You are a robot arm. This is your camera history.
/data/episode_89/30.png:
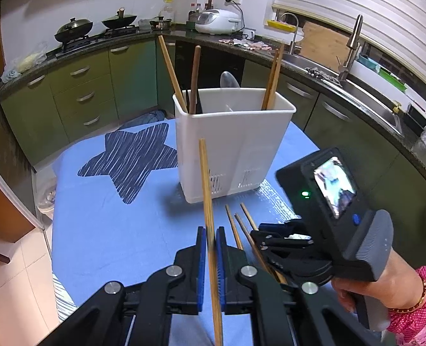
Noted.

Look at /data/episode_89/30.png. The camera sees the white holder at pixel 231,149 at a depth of 23.3 cm.
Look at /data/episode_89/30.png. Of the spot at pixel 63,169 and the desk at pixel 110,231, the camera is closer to the desk at pixel 110,231.
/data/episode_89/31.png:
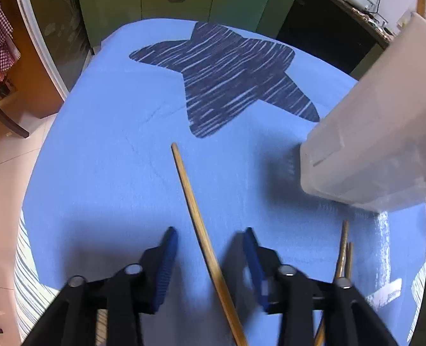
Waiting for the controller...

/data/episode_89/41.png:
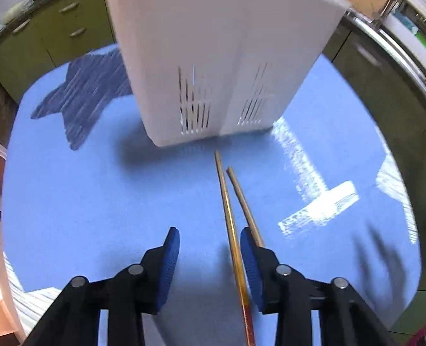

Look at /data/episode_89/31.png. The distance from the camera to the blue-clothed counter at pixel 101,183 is 12.9 cm.
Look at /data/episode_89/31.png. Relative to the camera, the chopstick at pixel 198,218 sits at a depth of 13.2 cm.
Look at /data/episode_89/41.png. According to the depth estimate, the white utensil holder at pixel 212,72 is 11.3 cm from the camera.
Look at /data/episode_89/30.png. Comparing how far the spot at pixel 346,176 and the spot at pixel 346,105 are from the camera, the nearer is the spot at pixel 346,176.
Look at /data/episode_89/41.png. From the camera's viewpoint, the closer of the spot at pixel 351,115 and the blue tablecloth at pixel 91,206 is the blue tablecloth at pixel 91,206.
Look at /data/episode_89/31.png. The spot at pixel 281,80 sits 20.3 cm from the camera.
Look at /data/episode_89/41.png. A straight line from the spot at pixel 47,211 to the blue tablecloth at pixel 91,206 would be 6.0 cm long.
